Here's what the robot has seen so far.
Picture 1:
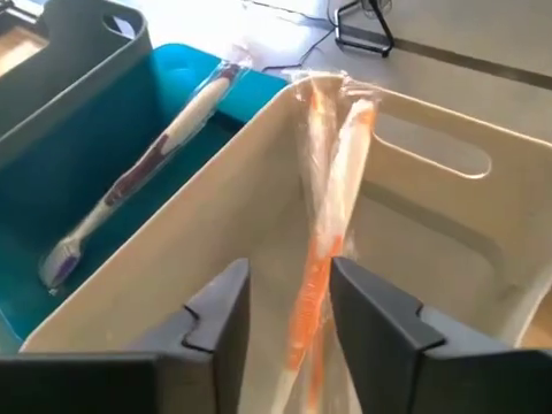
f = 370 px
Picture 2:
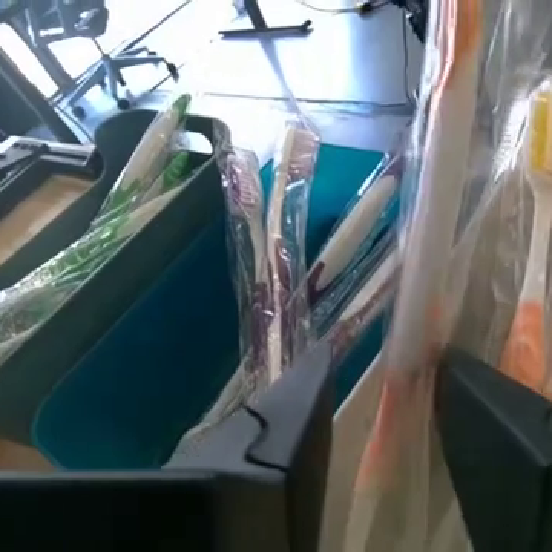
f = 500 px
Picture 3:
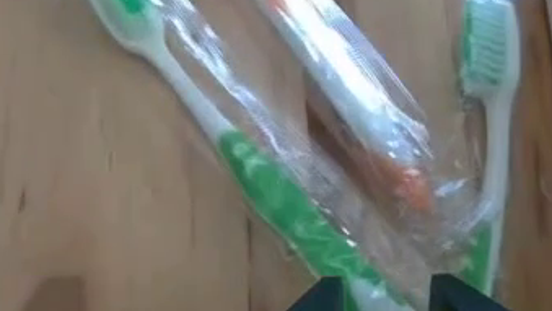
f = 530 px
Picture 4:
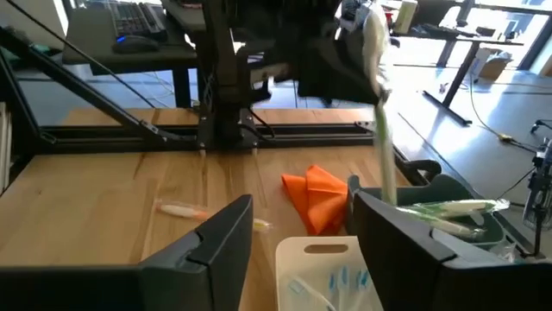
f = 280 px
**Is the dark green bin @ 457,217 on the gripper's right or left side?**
Right.

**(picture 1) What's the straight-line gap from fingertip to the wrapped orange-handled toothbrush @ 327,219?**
Roughly 54 millimeters.

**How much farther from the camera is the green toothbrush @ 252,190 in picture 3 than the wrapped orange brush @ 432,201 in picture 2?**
38 millimeters.

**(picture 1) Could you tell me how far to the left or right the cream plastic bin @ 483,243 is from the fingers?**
103 millimeters right.

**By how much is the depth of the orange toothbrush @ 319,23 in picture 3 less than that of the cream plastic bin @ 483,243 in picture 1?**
37 millimeters.

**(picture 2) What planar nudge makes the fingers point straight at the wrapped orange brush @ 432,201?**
7 millimeters right, then 35 millimeters up.

